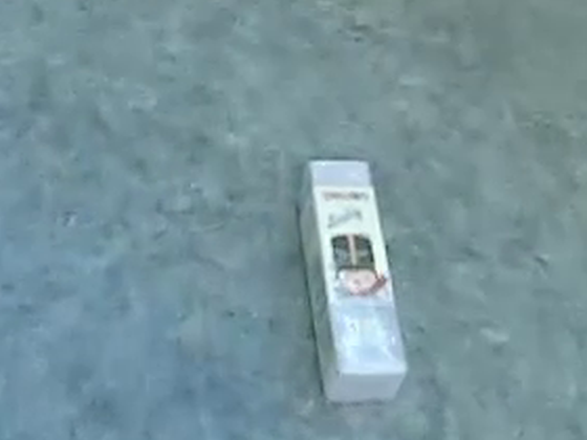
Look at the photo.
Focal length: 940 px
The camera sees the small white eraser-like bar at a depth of 9 inches.
